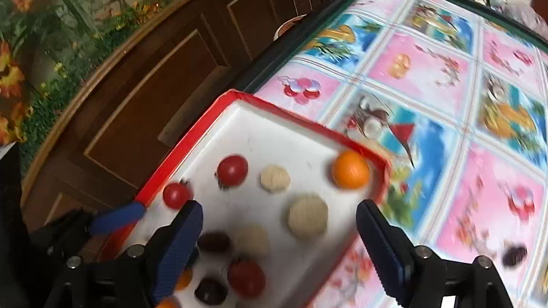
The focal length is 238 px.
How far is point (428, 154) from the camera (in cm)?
20.1
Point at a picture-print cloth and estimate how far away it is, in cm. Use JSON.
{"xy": [455, 81], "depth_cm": 23.6}
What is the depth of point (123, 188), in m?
0.833
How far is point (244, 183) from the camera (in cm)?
23.4
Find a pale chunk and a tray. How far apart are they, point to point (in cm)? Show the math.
Pale chunk: pixel (276, 179), depth ≈ 20.8 cm
Tray: pixel (300, 122), depth ≈ 22.9 cm
Gap across the image ≈ 5.7 cm
Depth gap = 22.9 − 20.8 = 2.1 cm
Total distance = √(gap across the image² + depth gap²) = √(5.7² + 2.1²) = 6.1 cm
